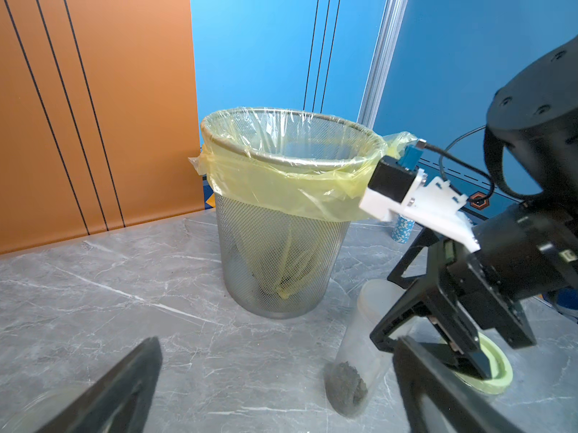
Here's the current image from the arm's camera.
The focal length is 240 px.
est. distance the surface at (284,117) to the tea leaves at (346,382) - 41.1 cm.
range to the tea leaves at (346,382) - 29.4 cm.
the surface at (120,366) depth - 7.5 cm.
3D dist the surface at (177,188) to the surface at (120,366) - 61.4 cm.
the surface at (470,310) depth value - 17.3 cm.
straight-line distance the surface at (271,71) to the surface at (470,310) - 63.4 cm.
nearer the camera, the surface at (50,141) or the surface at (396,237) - The surface at (50,141).
